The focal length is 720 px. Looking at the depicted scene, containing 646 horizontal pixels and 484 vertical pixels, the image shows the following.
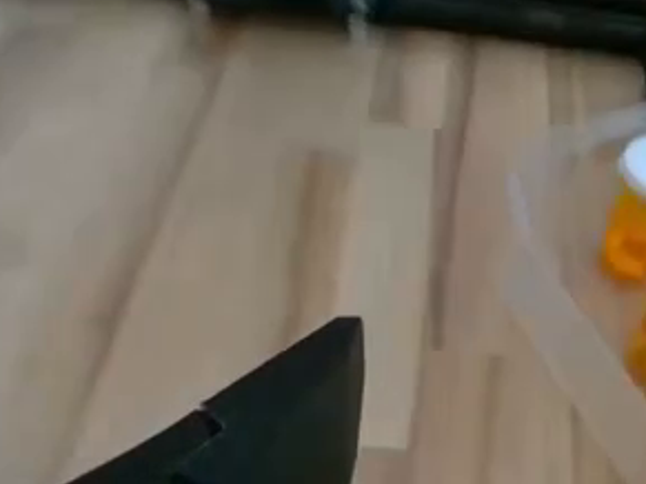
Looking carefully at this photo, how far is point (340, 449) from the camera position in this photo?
3.60 inches

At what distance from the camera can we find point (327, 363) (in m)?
0.09

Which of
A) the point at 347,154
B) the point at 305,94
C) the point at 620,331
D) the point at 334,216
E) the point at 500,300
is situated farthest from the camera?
the point at 305,94

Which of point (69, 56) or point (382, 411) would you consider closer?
point (382, 411)

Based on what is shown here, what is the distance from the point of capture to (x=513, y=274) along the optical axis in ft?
1.08

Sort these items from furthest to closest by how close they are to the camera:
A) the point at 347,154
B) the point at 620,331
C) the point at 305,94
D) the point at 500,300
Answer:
the point at 305,94 > the point at 347,154 > the point at 500,300 > the point at 620,331

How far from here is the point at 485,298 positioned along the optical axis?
1.155ft

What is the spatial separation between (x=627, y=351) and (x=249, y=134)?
0.790 feet

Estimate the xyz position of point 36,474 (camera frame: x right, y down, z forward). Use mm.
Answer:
(-107, 89, 304)

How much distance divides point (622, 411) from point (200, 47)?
34.5cm

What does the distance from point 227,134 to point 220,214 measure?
0.06 m

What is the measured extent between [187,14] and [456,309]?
0.29 m

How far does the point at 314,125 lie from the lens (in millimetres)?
433

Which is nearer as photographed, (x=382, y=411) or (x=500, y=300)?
(x=382, y=411)

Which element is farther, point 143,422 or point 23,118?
point 23,118

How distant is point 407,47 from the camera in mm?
486

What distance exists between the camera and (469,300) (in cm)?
35.1

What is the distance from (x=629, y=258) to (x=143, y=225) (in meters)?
0.24

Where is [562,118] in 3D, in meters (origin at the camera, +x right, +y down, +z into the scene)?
(0.153, -0.079, 0.440)

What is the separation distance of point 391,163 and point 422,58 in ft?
0.34

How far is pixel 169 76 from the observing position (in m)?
0.46

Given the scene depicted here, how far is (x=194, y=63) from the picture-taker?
1.545 feet

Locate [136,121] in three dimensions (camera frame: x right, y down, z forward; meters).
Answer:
(-0.103, -0.069, 0.435)
